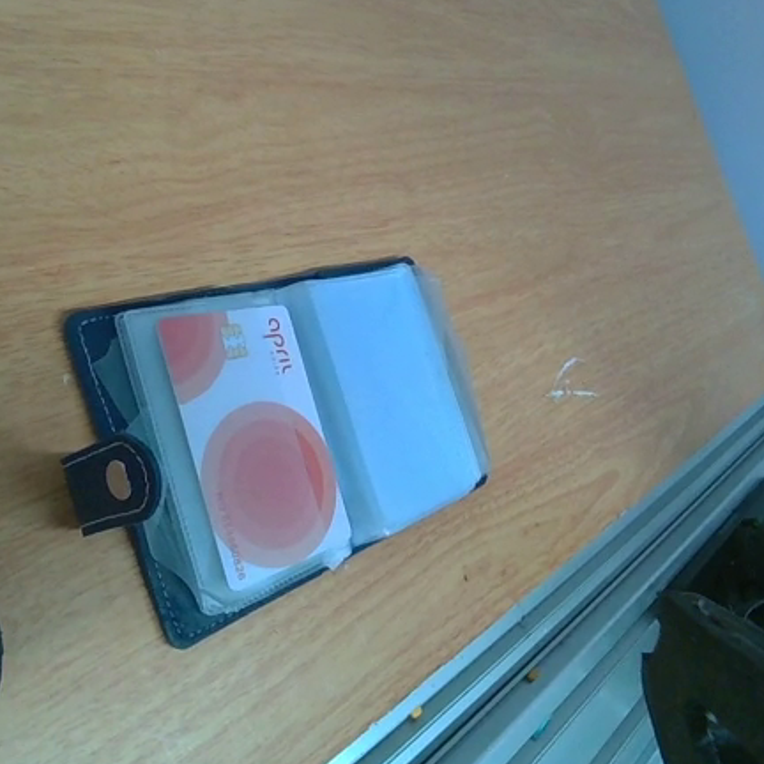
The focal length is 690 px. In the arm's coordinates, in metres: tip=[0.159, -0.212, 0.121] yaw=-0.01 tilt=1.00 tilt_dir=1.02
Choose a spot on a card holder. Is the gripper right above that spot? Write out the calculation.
Card holder: pixel (386, 412)
Going straight down, the gripper lands at: (44, 630)
Error right in the picture: about 0.108 m
Error up in the picture: about 0.079 m
Picture right, in the arm's axes = (cos(yaw), sin(yaw)) = (cos(-0.01), sin(-0.01)) = (1.000, -0.010)
Picture up, in the arm's axes = (-sin(yaw), cos(yaw)) = (0.010, 1.000)
Move = error right * picture right + error up * picture up = 0.108 * (1.000, -0.010) + 0.079 * (0.010, 1.000) = (0.109, 0.078) m
Target = tip + move = (0.159, -0.212) + (0.109, 0.078) = (0.268, -0.134) m
Distance to move = sqrt(0.109^2 + 0.078^2) = 0.134 m
Lined up (within 0.02 m)? 0.134 >= 0.02, so no
